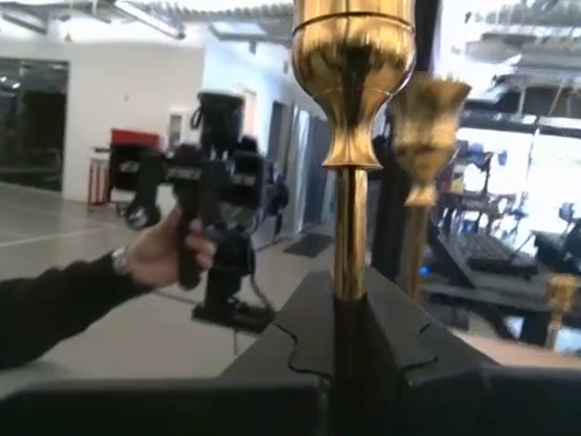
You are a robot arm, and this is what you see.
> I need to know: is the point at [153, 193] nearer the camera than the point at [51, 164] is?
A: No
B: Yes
B
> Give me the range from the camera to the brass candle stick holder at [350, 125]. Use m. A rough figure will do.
0.1 m
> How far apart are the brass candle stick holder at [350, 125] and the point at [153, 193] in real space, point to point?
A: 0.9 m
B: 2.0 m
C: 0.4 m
C
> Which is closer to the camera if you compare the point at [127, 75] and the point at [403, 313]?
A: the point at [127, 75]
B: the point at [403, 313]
B
